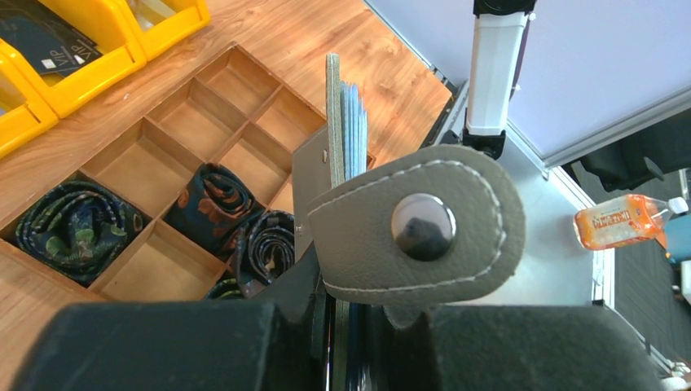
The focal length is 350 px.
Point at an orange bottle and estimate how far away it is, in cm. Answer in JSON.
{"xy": [625, 221], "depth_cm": 74.9}
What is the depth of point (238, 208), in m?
0.37
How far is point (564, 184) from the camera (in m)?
0.91
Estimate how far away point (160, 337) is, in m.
0.03
